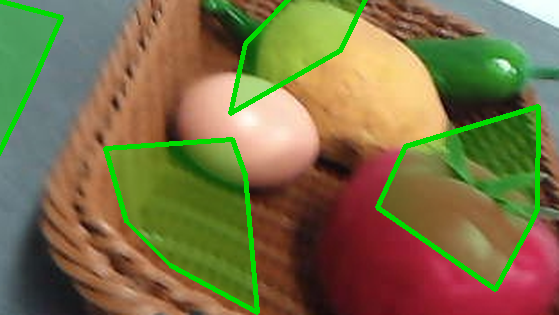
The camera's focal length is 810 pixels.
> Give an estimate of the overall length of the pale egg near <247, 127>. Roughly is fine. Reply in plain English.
The true length of the pale egg near <247, 127>, not its pixel size, is 6 cm.
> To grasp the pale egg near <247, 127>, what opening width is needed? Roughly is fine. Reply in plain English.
The span of the pale egg near <247, 127> from edge to edge is 4 cm.
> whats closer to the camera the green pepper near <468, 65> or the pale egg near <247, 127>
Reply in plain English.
Comparing how far the green pepper near <468, 65> and the pale egg near <247, 127> are from the camera, the nearer is the pale egg.
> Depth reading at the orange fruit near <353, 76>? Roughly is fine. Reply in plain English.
In this image, the depth of the orange fruit near <353, 76> is roughly 34 cm.
